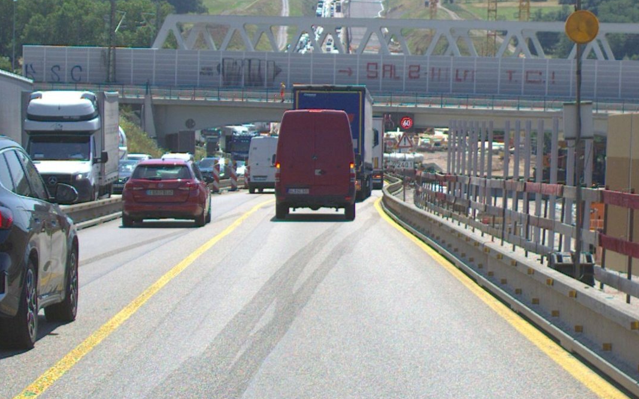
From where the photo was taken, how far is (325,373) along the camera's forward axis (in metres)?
14.2

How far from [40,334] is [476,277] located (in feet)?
36.3

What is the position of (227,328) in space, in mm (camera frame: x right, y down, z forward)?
(-802, 1114, 17885)

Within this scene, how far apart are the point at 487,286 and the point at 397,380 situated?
10.1 m

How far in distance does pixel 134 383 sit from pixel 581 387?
2.93 meters

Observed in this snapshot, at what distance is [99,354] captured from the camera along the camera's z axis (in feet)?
50.1

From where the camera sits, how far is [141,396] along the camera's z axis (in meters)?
12.7

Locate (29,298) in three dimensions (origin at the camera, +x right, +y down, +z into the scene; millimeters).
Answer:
(-2054, 694, 14541)

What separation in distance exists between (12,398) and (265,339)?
4451 millimetres

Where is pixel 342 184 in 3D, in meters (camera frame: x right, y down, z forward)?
(0.54, -0.35, 48.61)

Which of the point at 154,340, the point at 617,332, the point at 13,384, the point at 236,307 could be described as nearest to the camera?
the point at 13,384

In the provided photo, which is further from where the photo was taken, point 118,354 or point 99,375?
point 118,354

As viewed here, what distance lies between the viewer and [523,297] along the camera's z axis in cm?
2071

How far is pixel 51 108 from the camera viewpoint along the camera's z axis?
56622 mm

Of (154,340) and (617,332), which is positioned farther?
(154,340)

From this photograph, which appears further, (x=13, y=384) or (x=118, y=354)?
(x=118, y=354)

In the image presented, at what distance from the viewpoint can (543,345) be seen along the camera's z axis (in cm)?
1643

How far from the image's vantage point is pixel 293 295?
21.8 m

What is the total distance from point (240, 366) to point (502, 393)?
2.31 m

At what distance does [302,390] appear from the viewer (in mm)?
13057

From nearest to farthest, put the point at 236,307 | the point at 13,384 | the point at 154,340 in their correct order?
the point at 13,384 → the point at 154,340 → the point at 236,307

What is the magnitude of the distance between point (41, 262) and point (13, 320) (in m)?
1.10

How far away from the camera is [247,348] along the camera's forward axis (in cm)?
1600
